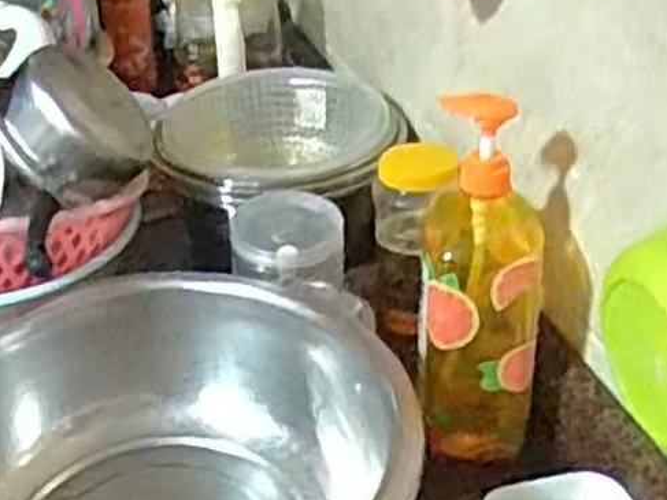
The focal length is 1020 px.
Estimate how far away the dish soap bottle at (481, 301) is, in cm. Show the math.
Edges: (488, 92), (476, 463)
Physical span ≈ 28.9 cm
Span in the image = √((488 − 476)² + (463 − 92)²) = 371 px
Distance = focal length × physical span ÷ span in the image = 1020 × 28.9 ÷ 371 = 79.5 cm
